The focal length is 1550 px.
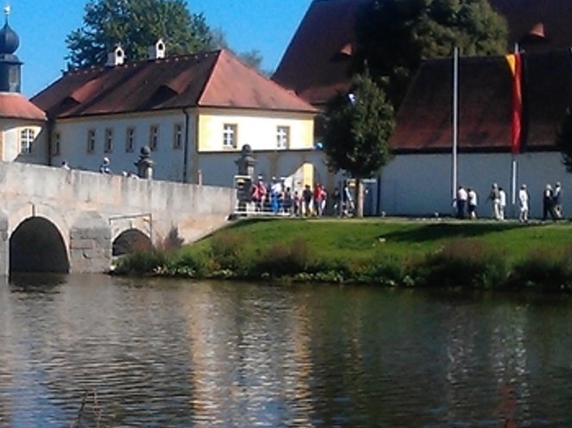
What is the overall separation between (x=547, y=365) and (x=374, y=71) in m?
37.6

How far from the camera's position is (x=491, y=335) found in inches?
891

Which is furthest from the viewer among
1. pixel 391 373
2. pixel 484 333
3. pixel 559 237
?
pixel 559 237

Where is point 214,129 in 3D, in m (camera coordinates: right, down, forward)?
(-2.64, -3.10, 56.89)

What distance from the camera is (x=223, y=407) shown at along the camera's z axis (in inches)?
547

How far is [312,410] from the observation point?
13965 millimetres

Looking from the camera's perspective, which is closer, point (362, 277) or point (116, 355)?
point (116, 355)

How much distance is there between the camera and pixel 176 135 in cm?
5797

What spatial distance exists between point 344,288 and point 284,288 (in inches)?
56.9

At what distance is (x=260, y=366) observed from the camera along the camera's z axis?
17.8 metres

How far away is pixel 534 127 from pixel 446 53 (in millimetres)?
9003

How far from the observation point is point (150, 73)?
6256 centimetres

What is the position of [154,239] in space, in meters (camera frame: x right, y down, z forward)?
(-3.57, 0.70, 41.72)

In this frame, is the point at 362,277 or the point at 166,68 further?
the point at 166,68

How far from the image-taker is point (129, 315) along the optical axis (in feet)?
83.8

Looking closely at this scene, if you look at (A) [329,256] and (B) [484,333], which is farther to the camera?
(A) [329,256]

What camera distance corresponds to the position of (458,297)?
31597mm

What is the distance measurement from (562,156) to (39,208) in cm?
1425

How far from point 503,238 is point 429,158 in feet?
35.8

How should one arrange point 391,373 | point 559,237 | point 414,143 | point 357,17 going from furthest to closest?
point 357,17
point 414,143
point 559,237
point 391,373

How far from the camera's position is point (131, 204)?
4141 cm

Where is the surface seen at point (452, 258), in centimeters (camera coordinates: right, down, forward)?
(367, 100, 3466)

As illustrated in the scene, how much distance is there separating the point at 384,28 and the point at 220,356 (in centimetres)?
3740
